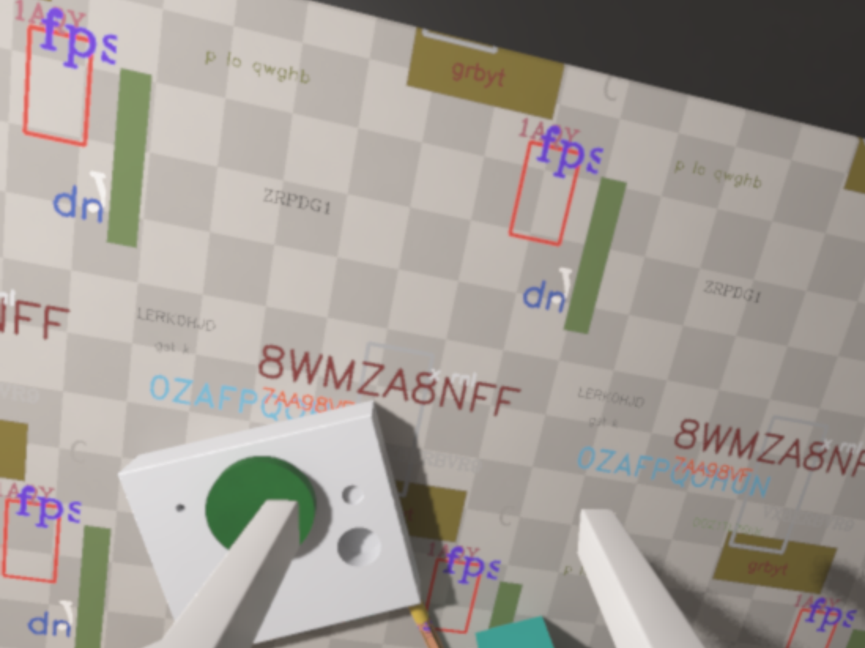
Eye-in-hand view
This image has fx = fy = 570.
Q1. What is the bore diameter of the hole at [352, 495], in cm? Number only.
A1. 1.0

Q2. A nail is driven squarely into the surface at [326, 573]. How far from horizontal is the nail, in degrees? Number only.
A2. 90

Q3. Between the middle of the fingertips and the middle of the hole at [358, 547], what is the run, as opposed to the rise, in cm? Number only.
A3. 8.2

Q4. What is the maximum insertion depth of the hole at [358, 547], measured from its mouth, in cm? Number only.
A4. 1.2

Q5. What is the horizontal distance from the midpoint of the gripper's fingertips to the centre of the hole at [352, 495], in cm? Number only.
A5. 5.9

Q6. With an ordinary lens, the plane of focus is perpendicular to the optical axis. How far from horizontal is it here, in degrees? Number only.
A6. 11

